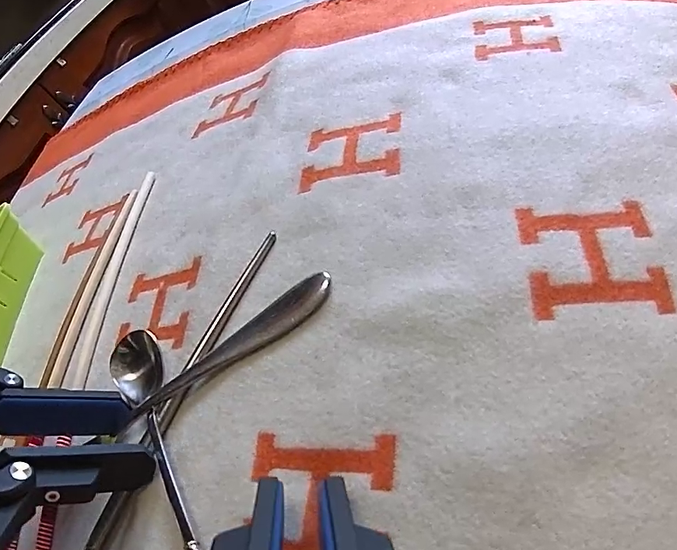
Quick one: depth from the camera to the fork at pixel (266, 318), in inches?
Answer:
approximately 6.6 in
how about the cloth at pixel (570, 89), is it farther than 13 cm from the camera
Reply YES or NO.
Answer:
YES
